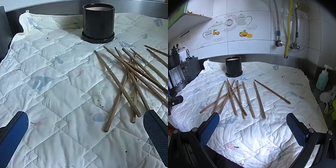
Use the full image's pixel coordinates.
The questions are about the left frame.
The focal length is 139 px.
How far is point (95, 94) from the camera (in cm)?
28.0
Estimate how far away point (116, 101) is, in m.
0.260
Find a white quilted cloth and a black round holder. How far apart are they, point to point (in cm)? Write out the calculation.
White quilted cloth: pixel (49, 85), depth ≈ 30.0 cm
Black round holder: pixel (98, 23), depth ≈ 40.6 cm
Difference in the image plane ≈ 21.5 cm
Depth difference = 40.6 - 30.0 = 10.6 cm
Total distance = √(difference in the image plane² + depth difference²) = √(21.5² + 10.6²) = 24.0 cm
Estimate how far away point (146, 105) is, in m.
0.245
